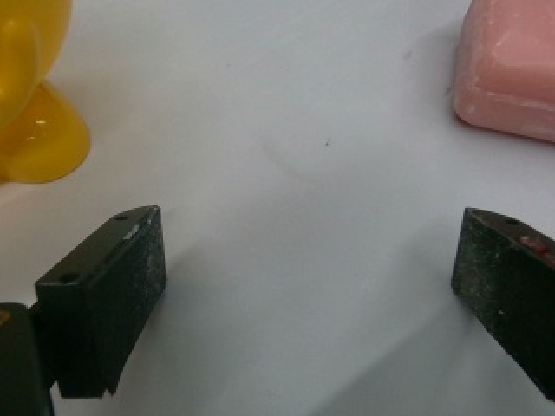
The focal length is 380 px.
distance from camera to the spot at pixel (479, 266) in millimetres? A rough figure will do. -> 81
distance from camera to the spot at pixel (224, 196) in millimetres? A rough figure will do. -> 114
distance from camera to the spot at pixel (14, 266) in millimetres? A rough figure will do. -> 102
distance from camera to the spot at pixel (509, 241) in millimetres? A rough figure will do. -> 72
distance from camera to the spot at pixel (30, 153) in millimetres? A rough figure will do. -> 109
